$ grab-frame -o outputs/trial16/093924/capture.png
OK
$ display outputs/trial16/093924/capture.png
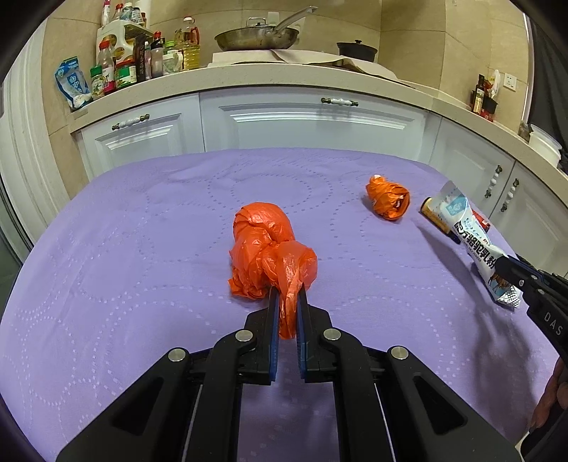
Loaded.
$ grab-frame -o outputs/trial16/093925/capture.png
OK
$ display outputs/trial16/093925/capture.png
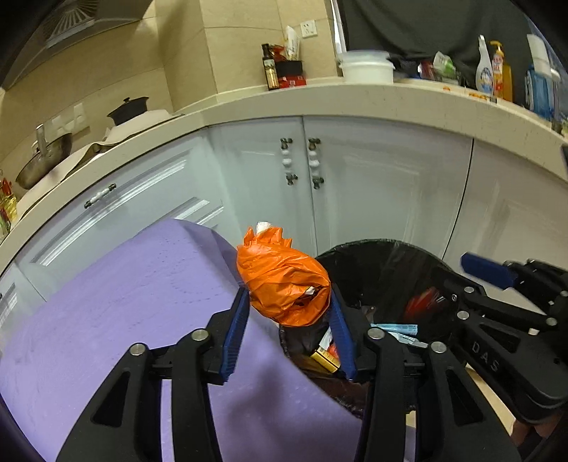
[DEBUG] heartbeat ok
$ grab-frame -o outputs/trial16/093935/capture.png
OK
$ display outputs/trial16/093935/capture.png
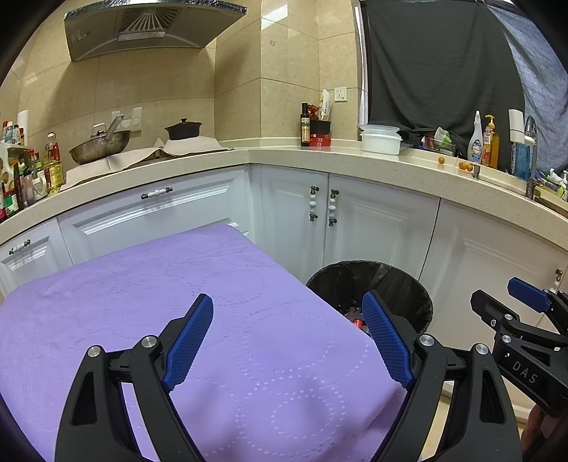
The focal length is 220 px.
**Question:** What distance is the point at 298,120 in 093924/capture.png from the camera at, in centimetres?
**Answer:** Roughly 56.6 cm.

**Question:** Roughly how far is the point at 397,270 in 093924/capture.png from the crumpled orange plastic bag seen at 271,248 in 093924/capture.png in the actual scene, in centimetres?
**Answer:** It comes to 12.7 cm.

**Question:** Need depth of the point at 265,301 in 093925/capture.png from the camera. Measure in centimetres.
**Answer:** Its depth is about 10.3 cm.

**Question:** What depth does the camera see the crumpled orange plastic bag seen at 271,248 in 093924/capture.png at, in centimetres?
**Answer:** 12.7 cm from the camera.

